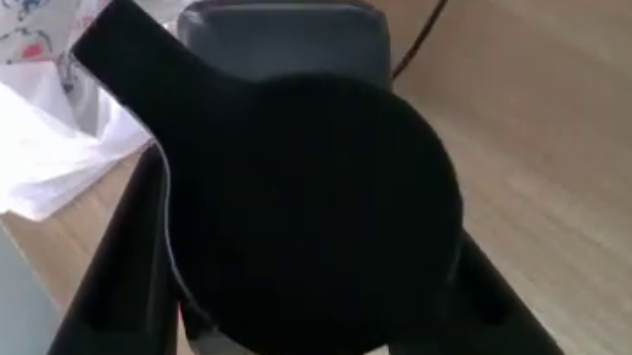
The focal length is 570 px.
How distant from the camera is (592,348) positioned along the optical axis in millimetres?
314

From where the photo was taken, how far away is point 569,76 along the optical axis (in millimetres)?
399

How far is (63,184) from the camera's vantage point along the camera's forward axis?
14.76 inches

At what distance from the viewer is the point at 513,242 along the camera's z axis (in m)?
0.346

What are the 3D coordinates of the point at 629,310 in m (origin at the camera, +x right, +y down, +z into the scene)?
(0.158, 0.068, 0.322)

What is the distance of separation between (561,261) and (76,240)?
0.296 metres

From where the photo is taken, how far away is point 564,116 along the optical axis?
1.260 feet

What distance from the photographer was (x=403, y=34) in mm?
430

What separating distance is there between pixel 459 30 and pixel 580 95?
0.090 m

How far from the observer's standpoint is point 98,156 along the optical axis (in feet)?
1.179

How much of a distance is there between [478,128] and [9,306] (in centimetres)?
116.6

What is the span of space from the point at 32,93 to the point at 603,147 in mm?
388

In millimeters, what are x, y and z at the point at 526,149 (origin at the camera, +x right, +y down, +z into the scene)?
(125, -17, 375)

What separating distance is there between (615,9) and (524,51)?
67mm

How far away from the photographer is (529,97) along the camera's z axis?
1.292ft

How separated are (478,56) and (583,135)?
0.085 metres

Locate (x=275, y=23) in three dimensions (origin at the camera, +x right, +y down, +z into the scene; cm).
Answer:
(-0.7, -2.6, 9.8)

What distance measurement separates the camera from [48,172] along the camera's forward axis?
14.41 inches
